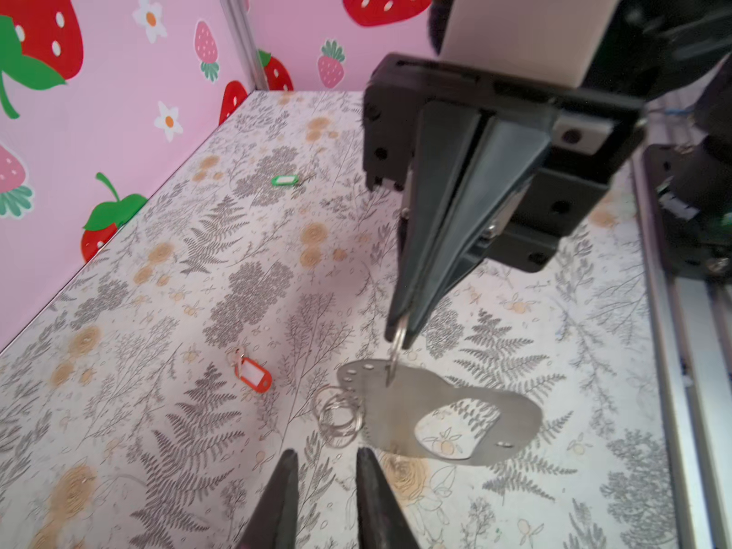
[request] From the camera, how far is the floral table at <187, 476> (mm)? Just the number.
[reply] 261
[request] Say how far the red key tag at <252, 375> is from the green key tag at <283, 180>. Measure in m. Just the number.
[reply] 0.313
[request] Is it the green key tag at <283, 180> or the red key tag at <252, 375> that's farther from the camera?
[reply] green key tag
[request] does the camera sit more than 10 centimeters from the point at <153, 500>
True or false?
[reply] true
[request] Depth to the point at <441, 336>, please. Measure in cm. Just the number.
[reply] 32.6
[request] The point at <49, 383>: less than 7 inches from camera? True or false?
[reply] false
